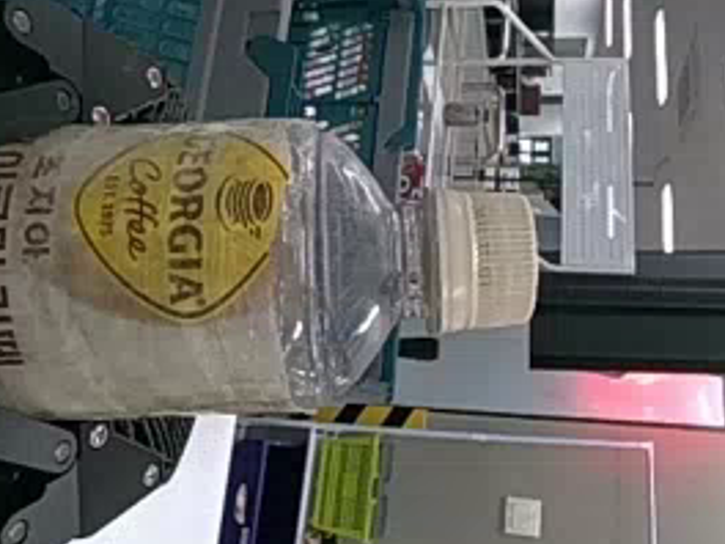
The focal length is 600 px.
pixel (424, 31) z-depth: 65.4 centimetres
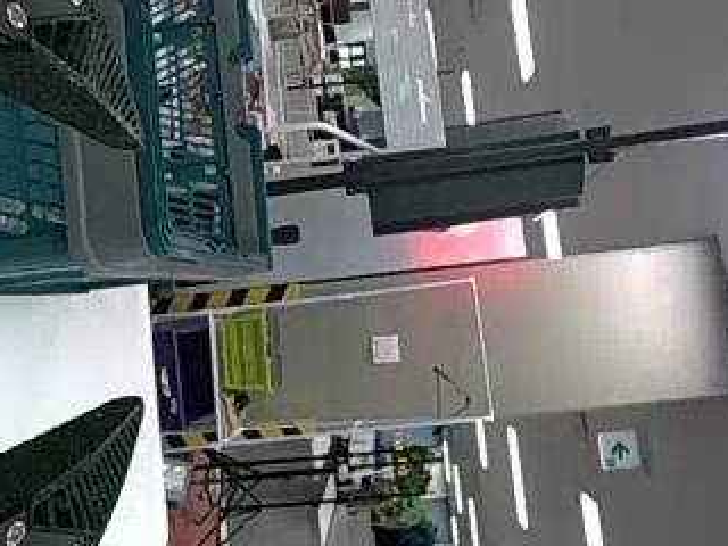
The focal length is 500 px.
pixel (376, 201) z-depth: 165.7 centimetres
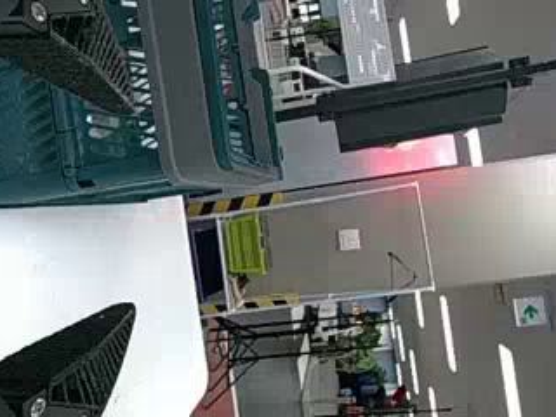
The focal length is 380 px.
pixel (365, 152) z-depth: 230.0 centimetres
